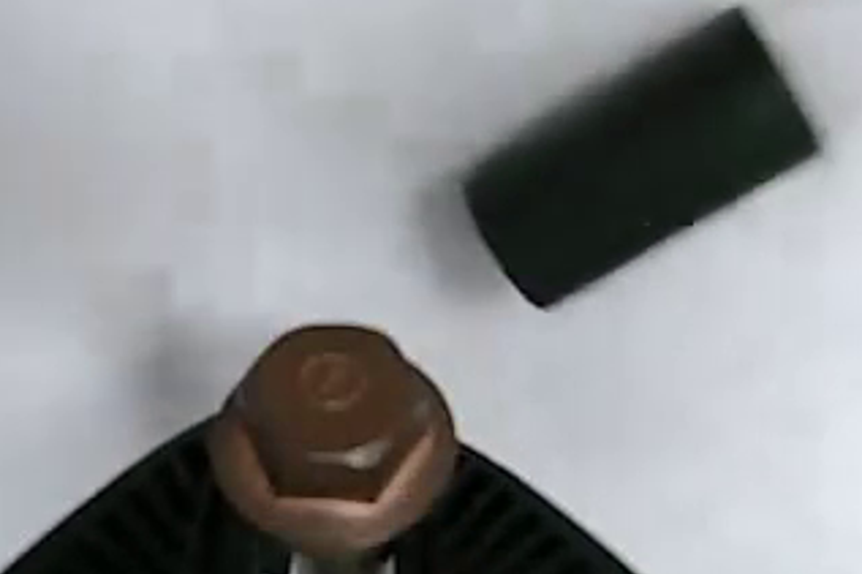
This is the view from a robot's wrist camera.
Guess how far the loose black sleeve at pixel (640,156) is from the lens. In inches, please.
Roughly 5.0 inches.
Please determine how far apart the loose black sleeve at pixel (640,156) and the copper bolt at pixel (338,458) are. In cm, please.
Roughly 4.8 centimetres.
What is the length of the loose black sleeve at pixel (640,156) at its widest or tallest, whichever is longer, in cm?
Roughly 3.5 centimetres.
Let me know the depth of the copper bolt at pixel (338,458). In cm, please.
Roughly 10.0 centimetres.
